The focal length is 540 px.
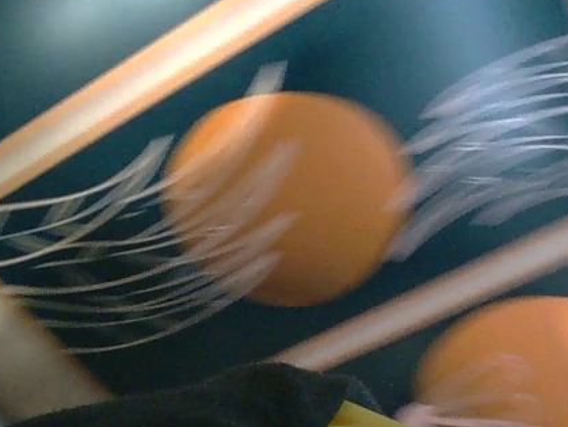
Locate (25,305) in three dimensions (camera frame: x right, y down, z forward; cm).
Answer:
(-27.5, 9.8, 56.3)

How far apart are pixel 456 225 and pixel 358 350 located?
0.18 meters

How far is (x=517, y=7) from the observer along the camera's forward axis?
0.44 meters

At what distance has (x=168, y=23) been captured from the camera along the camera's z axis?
0.44 meters

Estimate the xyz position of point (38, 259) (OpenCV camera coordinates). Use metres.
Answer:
(-0.249, 0.047, 0.540)

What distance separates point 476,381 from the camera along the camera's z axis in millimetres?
632

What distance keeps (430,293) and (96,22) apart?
0.41 metres

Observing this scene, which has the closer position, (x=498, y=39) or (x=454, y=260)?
(x=498, y=39)

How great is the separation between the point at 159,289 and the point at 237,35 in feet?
0.89

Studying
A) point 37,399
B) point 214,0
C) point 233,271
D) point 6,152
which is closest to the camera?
point 214,0

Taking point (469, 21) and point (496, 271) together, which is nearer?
point (469, 21)

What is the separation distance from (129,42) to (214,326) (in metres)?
0.30

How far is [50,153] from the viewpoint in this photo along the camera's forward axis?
490 mm

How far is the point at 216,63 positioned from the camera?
458 millimetres

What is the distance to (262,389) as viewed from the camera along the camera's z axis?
82mm

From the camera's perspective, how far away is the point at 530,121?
1.602ft

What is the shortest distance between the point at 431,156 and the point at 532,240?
14.8 centimetres

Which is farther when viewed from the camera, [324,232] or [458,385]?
[458,385]

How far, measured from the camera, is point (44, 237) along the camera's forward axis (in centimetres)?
52.9

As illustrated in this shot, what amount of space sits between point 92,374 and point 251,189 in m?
0.30

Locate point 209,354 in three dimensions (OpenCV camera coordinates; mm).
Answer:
(-84, 159, 602)

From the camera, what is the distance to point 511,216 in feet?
1.74

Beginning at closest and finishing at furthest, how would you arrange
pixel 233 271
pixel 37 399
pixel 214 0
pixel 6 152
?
pixel 214 0, pixel 6 152, pixel 233 271, pixel 37 399
